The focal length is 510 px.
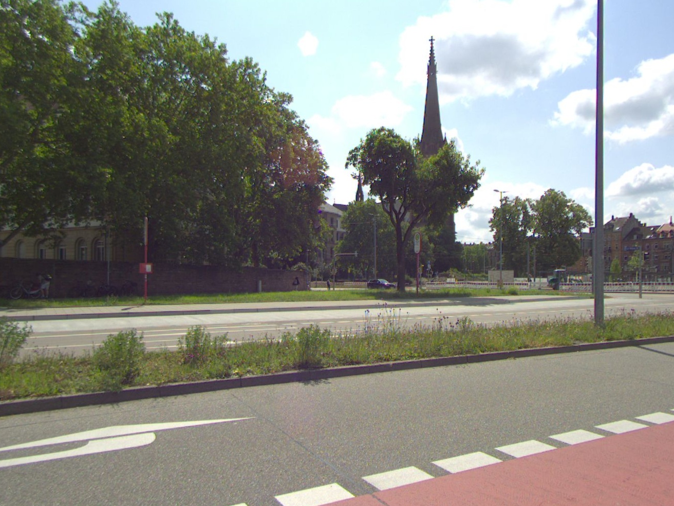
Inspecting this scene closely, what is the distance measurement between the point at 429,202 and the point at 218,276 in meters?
19.2

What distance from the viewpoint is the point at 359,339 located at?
885 cm

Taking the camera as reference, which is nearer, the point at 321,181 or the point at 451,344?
the point at 451,344

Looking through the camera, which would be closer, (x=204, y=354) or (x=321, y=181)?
(x=204, y=354)

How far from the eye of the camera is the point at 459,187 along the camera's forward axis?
110ft

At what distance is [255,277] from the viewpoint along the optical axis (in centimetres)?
4809

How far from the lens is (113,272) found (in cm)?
3356

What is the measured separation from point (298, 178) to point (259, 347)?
136ft

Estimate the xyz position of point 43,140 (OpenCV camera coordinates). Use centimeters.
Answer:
(-2010, -739, 3410)

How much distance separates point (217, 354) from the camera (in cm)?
748

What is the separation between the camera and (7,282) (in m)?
27.8

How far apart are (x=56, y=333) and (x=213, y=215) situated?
2633 cm

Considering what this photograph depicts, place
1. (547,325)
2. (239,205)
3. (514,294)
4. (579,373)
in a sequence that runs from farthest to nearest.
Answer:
1. (239,205)
2. (514,294)
3. (547,325)
4. (579,373)

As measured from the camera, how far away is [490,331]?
33.4 ft

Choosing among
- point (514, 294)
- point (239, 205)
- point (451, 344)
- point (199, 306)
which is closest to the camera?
point (451, 344)

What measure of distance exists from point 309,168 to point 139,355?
1614 inches

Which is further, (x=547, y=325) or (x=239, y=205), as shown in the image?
(x=239, y=205)

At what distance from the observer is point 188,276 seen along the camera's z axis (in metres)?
39.7

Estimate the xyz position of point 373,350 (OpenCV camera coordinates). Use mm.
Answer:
(568, 1472, 7892)

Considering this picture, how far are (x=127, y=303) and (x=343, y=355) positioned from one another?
15.1 metres

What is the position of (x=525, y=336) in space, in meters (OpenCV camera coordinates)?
(3.80, 1.62, 10.35)

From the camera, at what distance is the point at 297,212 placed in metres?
52.3

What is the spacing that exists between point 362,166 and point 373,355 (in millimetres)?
28840
